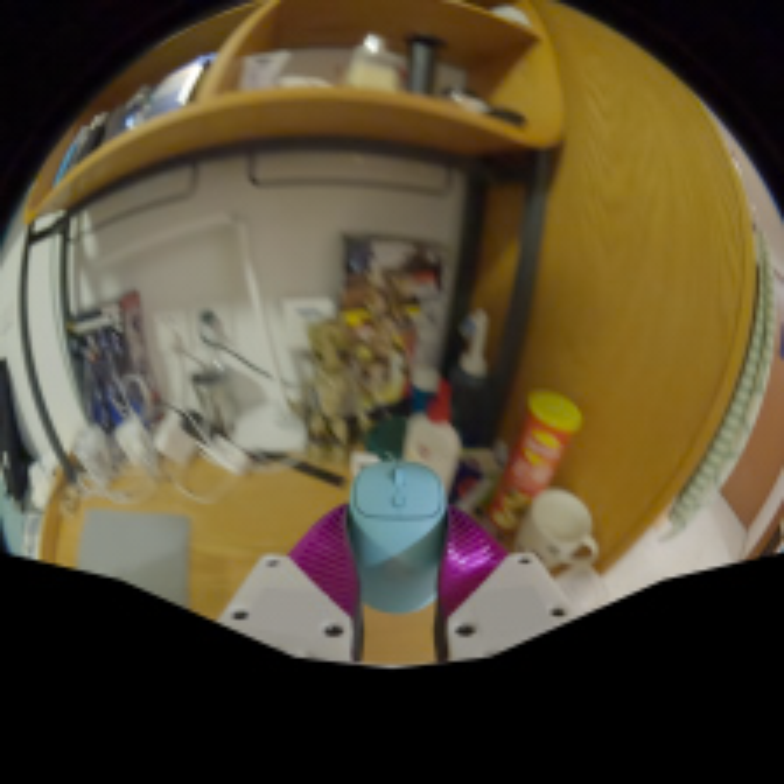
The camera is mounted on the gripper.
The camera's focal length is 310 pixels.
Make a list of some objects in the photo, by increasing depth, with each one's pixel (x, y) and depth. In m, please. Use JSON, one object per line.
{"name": "red chip can", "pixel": [551, 421], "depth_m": 0.313}
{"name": "white mug", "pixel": [554, 526], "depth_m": 0.359}
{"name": "white bottle with red cap", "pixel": [432, 439], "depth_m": 0.398}
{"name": "white cable", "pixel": [180, 484], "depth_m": 0.420}
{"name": "gold robot figurine", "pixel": [334, 397], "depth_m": 0.513}

